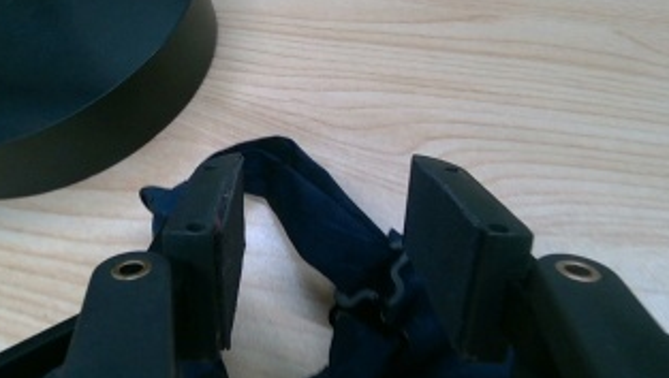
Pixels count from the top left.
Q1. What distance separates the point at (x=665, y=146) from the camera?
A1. 16.2 centimetres.

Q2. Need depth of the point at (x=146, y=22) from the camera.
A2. 20.9 centimetres.

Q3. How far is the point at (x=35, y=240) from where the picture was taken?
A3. 15.1 centimetres.

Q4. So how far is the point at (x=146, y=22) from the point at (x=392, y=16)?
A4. 11.3 centimetres.

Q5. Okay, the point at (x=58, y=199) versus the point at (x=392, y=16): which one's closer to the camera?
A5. The point at (x=58, y=199).

